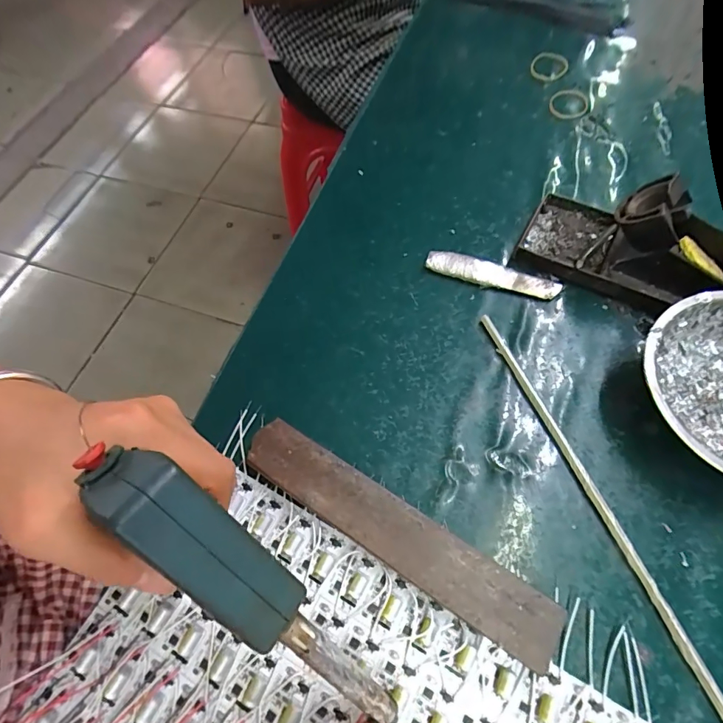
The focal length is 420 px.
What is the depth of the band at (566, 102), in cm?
40.1
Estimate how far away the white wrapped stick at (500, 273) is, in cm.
32.7
